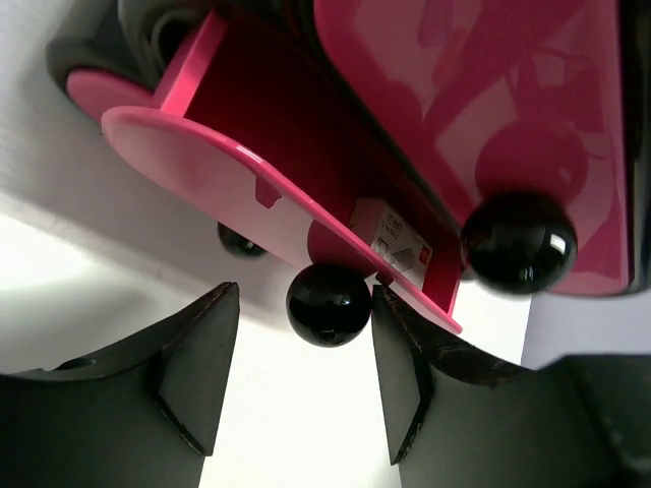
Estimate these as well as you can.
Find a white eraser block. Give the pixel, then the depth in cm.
(x=394, y=237), 18 cm
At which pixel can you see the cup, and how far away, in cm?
not found
